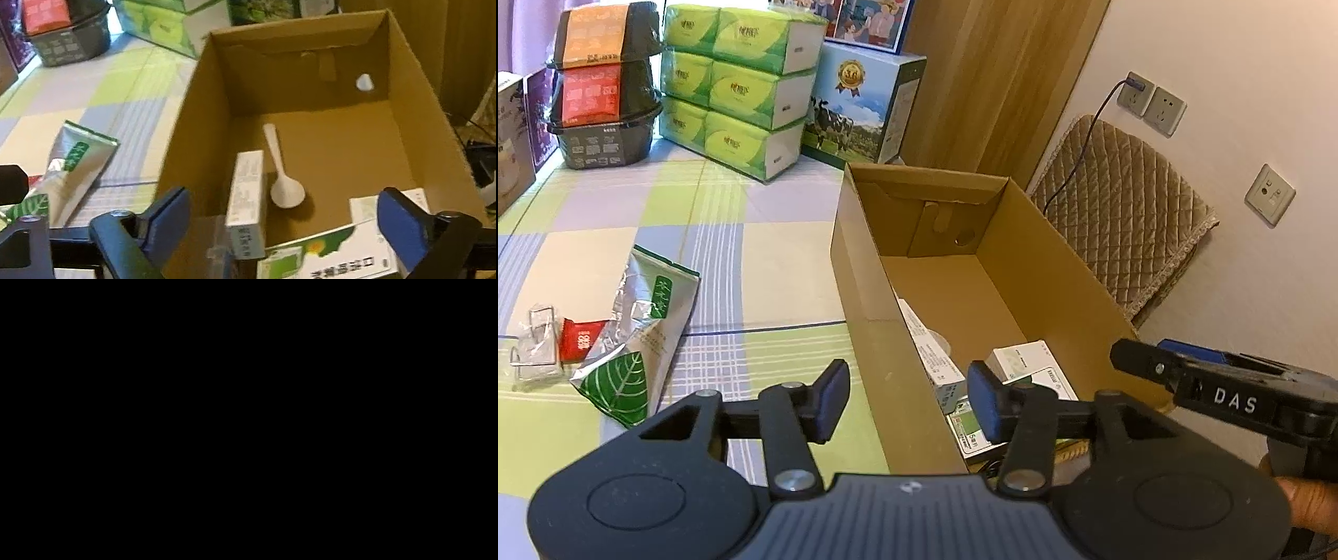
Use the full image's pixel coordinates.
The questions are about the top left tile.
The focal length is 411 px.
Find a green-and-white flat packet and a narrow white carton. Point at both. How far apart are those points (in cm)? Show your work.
Green-and-white flat packet: at (329, 265), depth ~ 29.7 cm
Narrow white carton: at (247, 199), depth ~ 34.7 cm
Offset across the image ~ 7.8 cm
Depth offset = 34.7 - 29.7 = 5.0 cm
Total distance = sqrt(offset across the image**2 + depth offset**2) = sqrt(7.8**2 + 5.0**2) = 9.3 cm
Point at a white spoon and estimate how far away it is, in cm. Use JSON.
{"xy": [285, 183], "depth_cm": 43.0}
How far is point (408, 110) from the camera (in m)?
0.414
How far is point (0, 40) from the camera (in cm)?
68.2
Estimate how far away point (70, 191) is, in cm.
43.9
